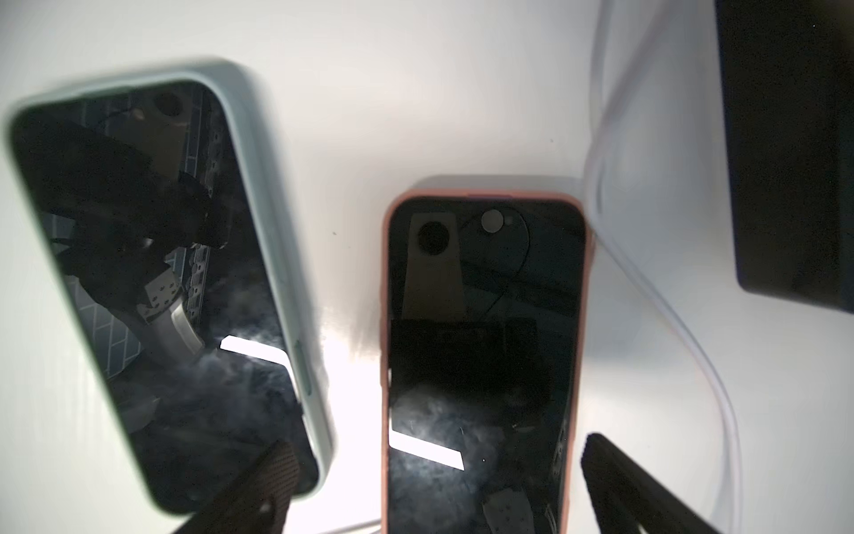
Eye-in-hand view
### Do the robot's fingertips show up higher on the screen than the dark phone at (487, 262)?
no

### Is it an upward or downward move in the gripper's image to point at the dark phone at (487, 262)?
up

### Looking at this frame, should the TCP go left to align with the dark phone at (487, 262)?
no

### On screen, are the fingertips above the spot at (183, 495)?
yes

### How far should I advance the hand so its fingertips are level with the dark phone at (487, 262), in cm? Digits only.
3.8

